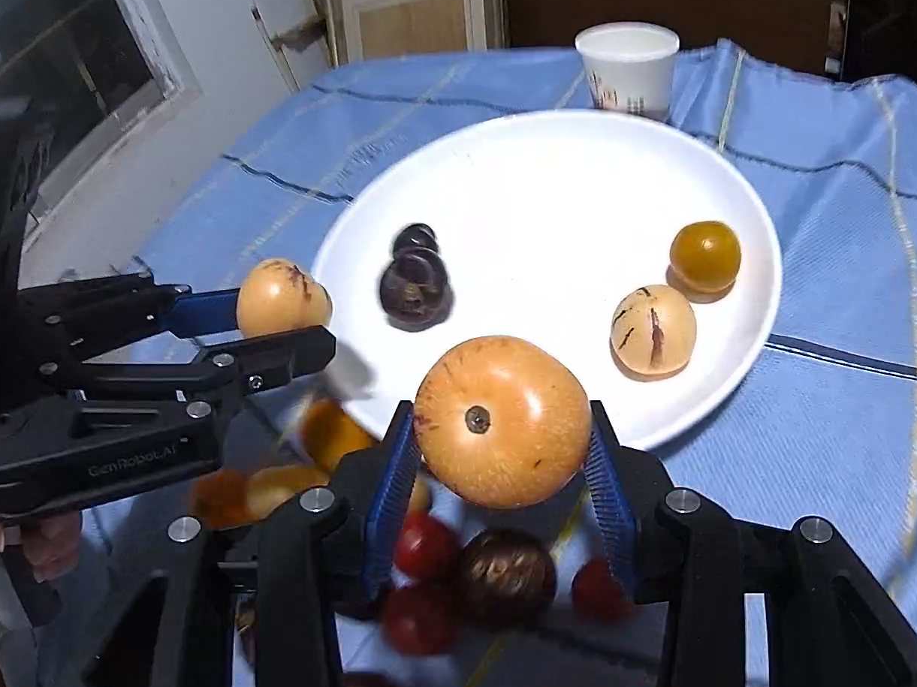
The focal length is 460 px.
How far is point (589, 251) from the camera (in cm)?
26.2
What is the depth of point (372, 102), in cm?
48.5
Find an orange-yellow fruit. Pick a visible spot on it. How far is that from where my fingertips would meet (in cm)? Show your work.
Where the fingertips would meet: at (506, 423), depth ≈ 12.9 cm
Orange-yellow fruit: at (503, 421), depth ≈ 9.6 cm
Ahead = object depth − fingertip depth = 9.6 − 12.9 = -3.3 cm
Right of the fingertips ≈ -0.1 cm
Down from the fingertips ≈ -1.0 cm
Distance = √(ahead² + right² + down²) = √((-3.3)² + (-0.1)² + (-1.0)²) = 3.4 cm
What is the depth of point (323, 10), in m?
1.264
